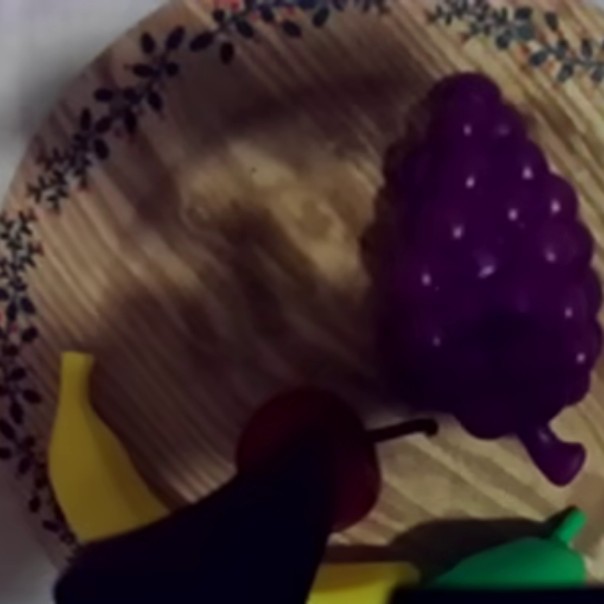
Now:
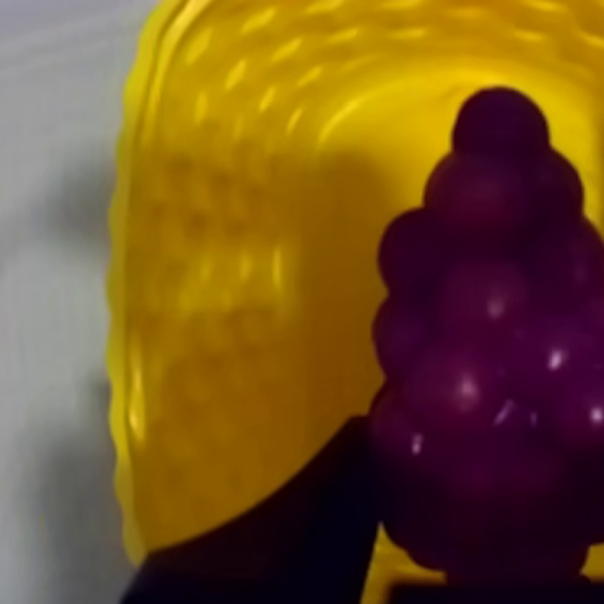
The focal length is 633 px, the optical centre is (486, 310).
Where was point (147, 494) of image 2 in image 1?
out of view
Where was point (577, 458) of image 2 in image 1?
out of view
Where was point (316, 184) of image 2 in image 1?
out of view
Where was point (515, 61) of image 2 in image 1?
out of view
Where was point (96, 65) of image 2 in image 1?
out of view
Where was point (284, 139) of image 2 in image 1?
out of view
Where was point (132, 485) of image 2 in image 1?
out of view
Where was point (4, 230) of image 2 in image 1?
out of view
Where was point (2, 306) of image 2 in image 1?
out of view
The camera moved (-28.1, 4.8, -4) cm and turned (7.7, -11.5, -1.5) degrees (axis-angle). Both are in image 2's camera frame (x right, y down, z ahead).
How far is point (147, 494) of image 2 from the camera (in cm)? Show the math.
In image 1: out of view, so can't triangulate
Depth by eye ≈ 14.7 cm
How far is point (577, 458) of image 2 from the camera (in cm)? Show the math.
In image 1: out of view, so can't triangulate
Depth by eye ≈ 11.8 cm
